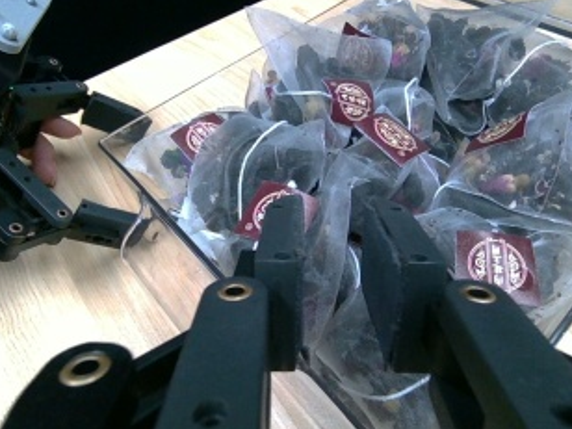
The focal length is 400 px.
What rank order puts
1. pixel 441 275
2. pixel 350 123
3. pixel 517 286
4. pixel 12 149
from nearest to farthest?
pixel 441 275
pixel 517 286
pixel 350 123
pixel 12 149

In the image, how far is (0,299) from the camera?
0.223 m

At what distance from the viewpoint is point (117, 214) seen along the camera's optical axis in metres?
0.212

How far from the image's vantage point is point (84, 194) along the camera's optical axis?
0.864 ft

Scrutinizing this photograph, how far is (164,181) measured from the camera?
0.468ft

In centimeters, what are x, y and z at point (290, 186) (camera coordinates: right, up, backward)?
(0.2, 0.9, -12.6)

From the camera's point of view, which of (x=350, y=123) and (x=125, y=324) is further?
(x=125, y=324)

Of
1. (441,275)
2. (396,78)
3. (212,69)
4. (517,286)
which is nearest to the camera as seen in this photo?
(441,275)

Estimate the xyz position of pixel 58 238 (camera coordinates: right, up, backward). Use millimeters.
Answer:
(-112, -12, -202)

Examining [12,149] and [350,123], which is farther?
[12,149]

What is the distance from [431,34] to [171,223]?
12.7cm

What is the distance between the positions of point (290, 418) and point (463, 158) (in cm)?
12.7

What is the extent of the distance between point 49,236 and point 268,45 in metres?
0.137

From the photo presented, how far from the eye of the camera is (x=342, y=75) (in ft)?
0.494

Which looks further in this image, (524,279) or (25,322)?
(25,322)

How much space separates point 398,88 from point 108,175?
0.666 ft

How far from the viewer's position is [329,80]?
0.478ft

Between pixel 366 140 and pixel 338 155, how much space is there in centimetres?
1.0

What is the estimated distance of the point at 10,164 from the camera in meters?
0.194

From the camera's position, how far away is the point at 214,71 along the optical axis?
335 millimetres

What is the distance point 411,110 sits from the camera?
145 mm

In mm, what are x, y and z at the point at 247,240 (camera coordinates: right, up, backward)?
(-11, -8, -123)

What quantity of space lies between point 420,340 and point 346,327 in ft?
0.085
